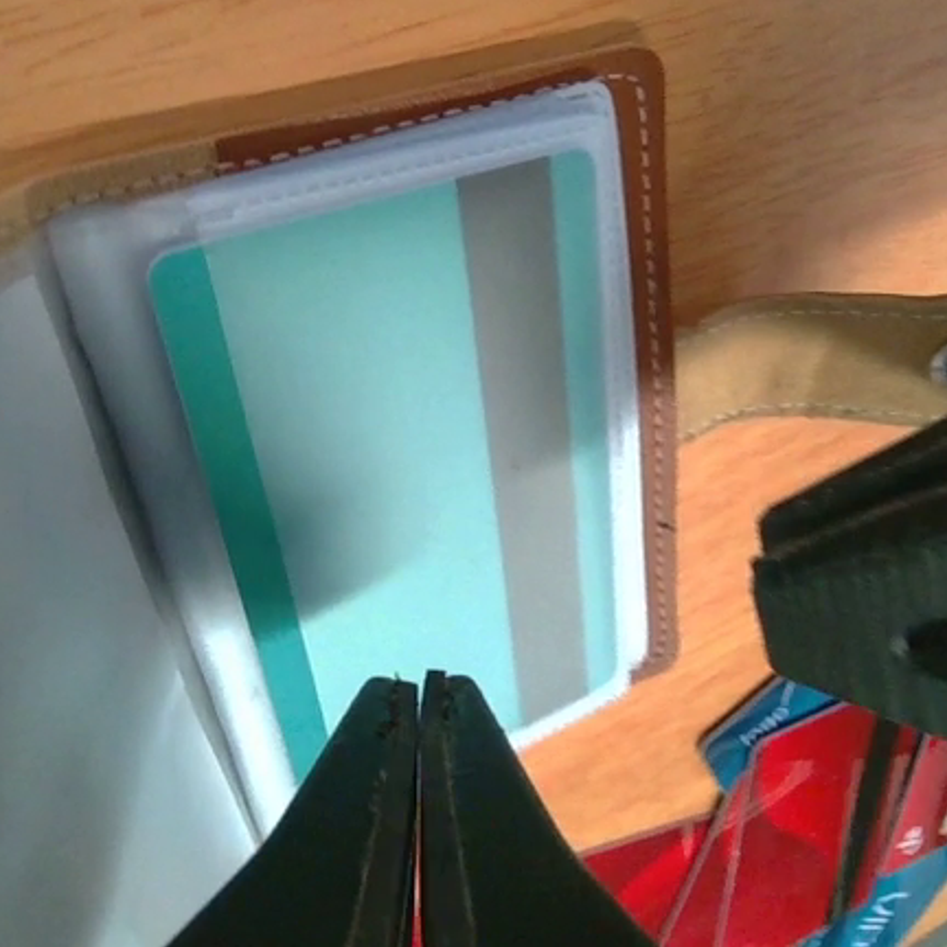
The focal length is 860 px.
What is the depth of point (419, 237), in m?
0.096
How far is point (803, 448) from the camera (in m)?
0.152
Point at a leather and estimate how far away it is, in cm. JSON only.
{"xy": [799, 354], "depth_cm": 13.4}
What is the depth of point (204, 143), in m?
0.091
